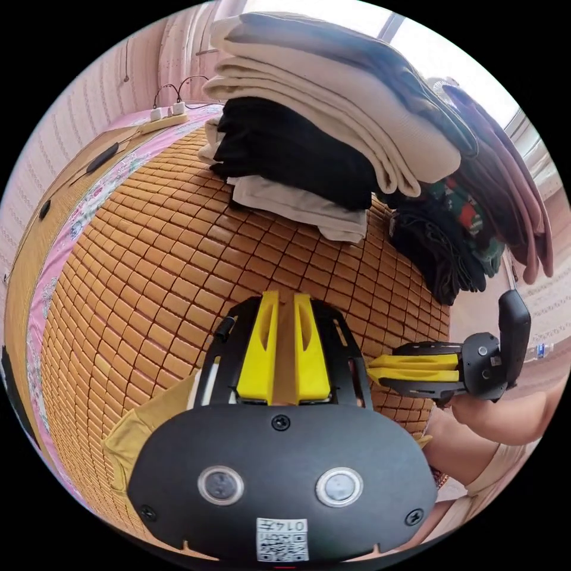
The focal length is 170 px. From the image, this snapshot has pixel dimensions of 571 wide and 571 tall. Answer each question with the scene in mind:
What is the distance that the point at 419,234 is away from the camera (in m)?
0.245

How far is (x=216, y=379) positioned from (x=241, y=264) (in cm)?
18.1

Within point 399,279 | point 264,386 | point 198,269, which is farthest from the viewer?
point 399,279

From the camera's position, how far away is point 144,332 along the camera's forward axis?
0.171 m

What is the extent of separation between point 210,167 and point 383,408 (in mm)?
524

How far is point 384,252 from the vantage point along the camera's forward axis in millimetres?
281

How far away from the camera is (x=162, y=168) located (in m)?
0.258

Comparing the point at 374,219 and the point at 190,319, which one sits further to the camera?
the point at 374,219

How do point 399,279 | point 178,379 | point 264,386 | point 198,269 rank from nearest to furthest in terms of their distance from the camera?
point 264,386 → point 178,379 → point 198,269 → point 399,279

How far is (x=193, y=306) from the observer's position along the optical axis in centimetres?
19.6

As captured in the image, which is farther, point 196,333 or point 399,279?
point 399,279

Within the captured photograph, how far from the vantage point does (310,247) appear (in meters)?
0.252

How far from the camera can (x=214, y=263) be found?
0.718ft

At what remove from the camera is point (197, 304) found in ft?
0.649

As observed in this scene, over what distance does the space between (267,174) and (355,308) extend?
9.05 inches

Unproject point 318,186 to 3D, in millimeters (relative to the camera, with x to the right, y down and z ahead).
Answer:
(41, -144, 205)

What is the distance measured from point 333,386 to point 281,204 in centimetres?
23.5

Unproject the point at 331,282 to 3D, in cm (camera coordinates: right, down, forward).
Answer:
(6.1, -1.1, 24.0)

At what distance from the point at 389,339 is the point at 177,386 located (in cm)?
30.6

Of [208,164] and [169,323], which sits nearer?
[169,323]

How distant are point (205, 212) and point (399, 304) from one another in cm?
36.5

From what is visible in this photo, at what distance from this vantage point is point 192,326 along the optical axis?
0.618 feet

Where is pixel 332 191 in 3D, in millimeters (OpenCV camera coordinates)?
(61, -138, 207)
